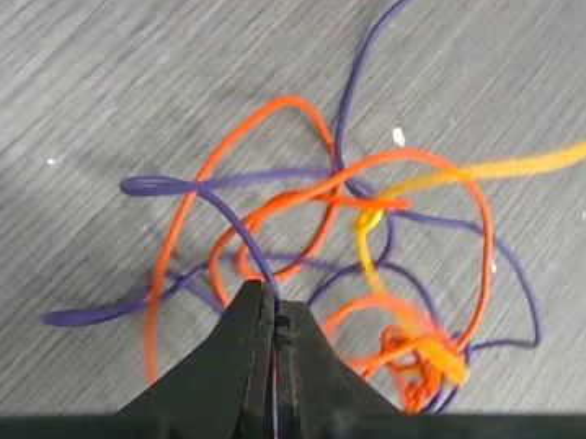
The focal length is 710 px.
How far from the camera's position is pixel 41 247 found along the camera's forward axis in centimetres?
14.8

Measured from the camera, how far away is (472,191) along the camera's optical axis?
0.22m

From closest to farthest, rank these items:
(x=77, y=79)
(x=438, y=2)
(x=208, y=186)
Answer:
1. (x=77, y=79)
2. (x=208, y=186)
3. (x=438, y=2)

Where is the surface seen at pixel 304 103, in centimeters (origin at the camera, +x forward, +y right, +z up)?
(17.9, 0.3, 2.9)

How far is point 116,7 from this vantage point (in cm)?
14.8

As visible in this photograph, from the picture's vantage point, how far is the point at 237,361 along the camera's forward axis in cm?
9.8

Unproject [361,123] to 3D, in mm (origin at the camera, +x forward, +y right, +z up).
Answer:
(191, 18, 26)

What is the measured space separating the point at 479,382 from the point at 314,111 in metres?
0.12

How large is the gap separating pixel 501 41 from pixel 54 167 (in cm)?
14.1

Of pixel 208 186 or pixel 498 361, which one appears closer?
pixel 208 186

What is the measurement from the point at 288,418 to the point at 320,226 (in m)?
0.11

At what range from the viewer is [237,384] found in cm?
9.0

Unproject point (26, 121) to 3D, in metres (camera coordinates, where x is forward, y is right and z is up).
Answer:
(0.142, -0.054, 0.020)

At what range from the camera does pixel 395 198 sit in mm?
202

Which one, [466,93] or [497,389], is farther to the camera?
[497,389]

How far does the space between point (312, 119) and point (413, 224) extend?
49 mm

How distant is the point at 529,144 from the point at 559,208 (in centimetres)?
3.0

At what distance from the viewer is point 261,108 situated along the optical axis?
0.17m

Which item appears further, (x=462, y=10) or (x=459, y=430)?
(x=462, y=10)

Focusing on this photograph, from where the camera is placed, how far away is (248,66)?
0.552 ft

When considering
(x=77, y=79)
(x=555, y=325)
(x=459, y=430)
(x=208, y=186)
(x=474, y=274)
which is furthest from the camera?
(x=555, y=325)

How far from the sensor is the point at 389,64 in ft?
0.63

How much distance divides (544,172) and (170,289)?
13.9cm
